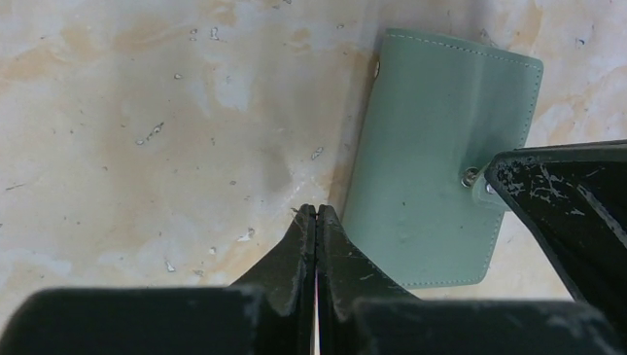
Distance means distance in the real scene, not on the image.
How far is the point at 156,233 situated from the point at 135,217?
10 mm

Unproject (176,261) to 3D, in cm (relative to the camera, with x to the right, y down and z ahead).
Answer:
(-5.3, 3.2, 16.3)

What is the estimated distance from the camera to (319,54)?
15.7 centimetres

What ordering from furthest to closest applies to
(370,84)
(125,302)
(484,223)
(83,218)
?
1. (484,223)
2. (370,84)
3. (83,218)
4. (125,302)

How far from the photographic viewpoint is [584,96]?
209 millimetres

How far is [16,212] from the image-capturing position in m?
0.139

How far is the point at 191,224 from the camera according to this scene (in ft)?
0.526

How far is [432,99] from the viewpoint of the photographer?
157 millimetres

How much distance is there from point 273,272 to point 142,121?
0.083m

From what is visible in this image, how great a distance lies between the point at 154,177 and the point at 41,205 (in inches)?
1.45

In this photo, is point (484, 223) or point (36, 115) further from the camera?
point (484, 223)

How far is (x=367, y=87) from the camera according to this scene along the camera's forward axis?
167 mm

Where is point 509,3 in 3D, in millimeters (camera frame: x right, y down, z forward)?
(85, -76, 178)

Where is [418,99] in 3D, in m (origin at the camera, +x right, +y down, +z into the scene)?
(0.039, -0.029, 0.156)

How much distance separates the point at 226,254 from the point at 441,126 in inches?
3.88

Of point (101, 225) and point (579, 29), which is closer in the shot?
point (101, 225)

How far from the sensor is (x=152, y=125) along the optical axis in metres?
0.145

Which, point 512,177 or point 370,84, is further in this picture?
point 370,84

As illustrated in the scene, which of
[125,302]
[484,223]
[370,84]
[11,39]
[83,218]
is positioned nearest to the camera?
[125,302]

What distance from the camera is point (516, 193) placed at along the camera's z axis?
0.144m

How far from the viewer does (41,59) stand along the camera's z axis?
128 millimetres

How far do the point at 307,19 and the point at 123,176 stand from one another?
0.282 feet

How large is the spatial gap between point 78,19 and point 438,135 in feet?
0.430
